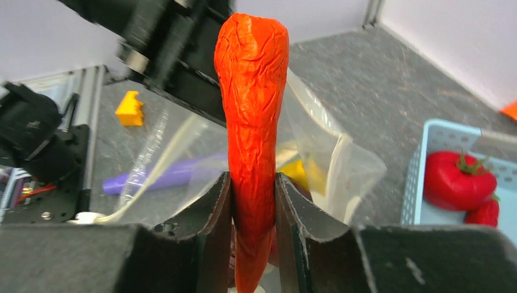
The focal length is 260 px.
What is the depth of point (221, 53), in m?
0.118
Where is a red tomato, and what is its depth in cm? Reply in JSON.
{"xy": [460, 183], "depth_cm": 31.1}
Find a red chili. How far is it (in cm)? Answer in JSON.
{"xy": [252, 47], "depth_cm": 10.9}
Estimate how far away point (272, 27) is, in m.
0.111
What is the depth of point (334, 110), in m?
0.491
